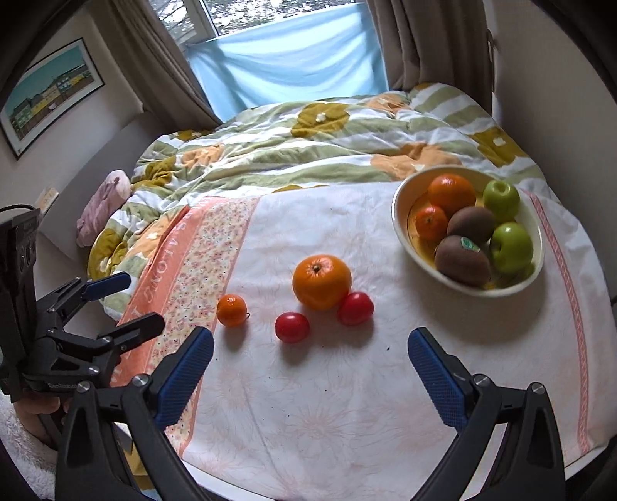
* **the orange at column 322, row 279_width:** 0.056 metres
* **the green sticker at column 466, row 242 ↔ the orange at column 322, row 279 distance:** 0.139 metres
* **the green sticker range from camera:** 0.180 metres
